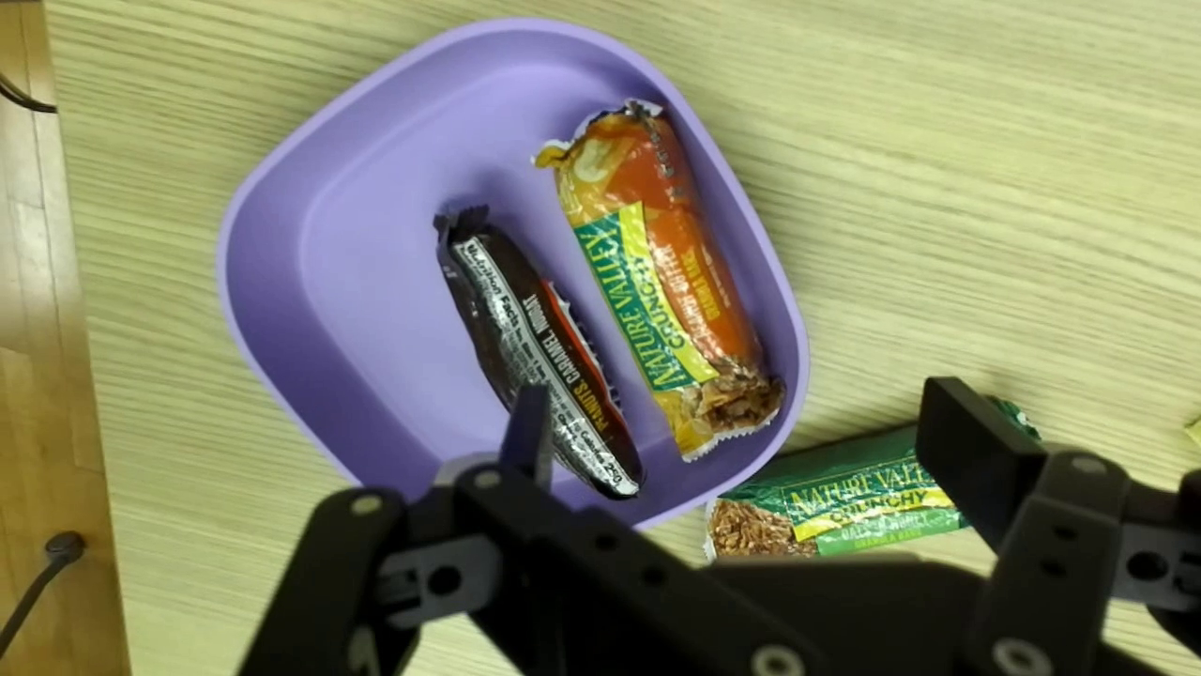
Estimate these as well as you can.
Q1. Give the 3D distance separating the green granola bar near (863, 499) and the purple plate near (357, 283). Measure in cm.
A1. Approx. 21.0 centimetres.

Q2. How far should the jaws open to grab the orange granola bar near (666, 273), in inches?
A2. Approx. 1.6 inches.

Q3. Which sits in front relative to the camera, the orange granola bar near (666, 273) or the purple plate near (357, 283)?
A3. The orange granola bar.

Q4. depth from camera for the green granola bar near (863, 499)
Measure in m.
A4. Approx. 0.258 metres.

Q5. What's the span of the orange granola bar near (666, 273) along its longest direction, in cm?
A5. Approx. 12.0 centimetres.

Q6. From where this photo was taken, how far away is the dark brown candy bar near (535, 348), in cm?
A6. Approx. 23.9 centimetres.

